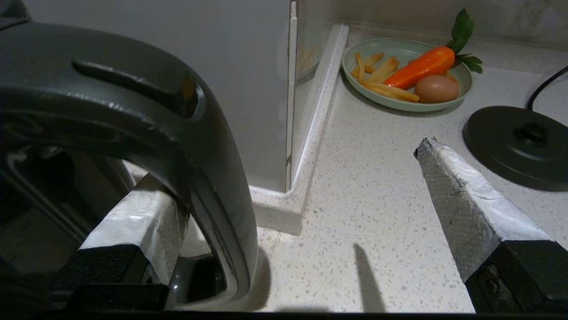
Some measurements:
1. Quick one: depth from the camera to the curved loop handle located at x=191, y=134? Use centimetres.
around 7.5cm
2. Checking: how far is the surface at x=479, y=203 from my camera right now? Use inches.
around 3.2in
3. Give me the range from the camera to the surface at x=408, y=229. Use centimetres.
around 28.9cm
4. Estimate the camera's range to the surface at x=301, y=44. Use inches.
around 7.2in
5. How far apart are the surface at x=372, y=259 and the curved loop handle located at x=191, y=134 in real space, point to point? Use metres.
around 0.239m
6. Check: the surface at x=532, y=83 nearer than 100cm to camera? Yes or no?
yes
